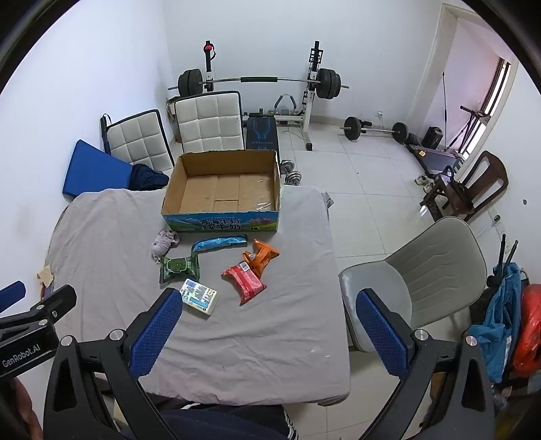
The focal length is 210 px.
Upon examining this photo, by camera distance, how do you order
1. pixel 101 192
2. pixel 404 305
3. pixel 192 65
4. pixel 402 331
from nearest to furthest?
1. pixel 402 331
2. pixel 101 192
3. pixel 404 305
4. pixel 192 65

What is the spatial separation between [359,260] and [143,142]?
1668mm

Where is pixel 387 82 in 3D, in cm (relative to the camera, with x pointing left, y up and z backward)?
(-143.0, 177.7, -173.3)

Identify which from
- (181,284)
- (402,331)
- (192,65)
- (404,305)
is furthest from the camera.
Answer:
(192,65)

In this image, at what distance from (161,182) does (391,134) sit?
2893mm

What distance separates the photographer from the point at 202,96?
3.275 ft

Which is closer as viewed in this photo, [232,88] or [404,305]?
[404,305]

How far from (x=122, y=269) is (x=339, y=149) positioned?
7.335 feet

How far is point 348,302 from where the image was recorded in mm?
794

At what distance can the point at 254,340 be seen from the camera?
18.94 inches

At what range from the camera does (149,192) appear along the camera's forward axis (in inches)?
28.53

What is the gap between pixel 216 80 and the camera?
5.270 feet

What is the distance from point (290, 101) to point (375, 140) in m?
1.22

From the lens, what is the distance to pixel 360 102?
2.04m

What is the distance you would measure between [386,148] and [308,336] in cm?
261.3

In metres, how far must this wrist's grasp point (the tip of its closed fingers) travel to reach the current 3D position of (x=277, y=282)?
0.45

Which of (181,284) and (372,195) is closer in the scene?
(181,284)

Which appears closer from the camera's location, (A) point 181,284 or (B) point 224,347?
(B) point 224,347

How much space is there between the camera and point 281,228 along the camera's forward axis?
2.171 feet

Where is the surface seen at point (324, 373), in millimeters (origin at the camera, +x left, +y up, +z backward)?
(-143, -371, -435)

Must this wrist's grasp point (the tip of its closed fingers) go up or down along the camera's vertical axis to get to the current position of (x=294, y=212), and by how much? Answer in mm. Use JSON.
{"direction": "up", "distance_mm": 97}

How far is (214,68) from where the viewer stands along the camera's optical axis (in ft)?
5.42

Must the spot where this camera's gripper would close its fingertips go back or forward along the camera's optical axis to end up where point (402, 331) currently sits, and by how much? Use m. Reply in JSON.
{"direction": "back", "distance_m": 0.058}

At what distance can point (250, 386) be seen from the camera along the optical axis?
413 mm

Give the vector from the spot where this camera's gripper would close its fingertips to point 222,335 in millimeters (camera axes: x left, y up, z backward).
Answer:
(120, -235, -352)

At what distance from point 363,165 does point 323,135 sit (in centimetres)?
61.0

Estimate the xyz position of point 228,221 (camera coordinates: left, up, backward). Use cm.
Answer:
(11.5, 2.4, -58.9)
